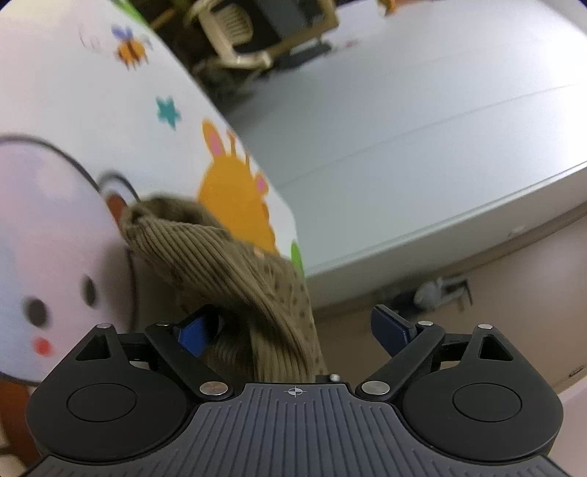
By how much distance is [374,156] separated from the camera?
968mm

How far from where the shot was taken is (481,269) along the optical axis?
46.53 inches

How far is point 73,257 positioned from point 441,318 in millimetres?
1424

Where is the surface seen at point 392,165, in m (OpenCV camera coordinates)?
(0.351, -0.276, 0.922)

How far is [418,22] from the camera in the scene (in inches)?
43.58

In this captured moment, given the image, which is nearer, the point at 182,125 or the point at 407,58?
the point at 182,125

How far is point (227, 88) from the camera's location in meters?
1.118

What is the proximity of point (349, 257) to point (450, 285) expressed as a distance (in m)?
0.676

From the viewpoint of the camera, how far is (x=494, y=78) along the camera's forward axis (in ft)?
2.640

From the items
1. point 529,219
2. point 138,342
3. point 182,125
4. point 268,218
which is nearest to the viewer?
point 138,342

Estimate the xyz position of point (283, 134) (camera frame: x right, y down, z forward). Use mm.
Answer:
(-51, -502, 1221)

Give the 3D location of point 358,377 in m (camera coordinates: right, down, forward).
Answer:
(0.320, 0.673, 1.231)

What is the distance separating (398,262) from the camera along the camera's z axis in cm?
99.3

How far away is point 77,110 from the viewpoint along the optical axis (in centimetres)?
16.2

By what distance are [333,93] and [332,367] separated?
4.481 ft

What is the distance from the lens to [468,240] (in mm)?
959

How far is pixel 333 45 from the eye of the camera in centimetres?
129.1

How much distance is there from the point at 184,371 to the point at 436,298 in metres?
1.284

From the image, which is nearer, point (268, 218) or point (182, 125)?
point (182, 125)

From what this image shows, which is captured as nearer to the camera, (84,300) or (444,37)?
(84,300)

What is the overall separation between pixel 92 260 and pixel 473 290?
147.7cm

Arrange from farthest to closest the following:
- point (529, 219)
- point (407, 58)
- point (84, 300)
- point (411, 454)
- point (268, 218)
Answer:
point (407, 58) > point (529, 219) > point (268, 218) > point (84, 300) > point (411, 454)

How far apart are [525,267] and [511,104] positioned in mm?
828
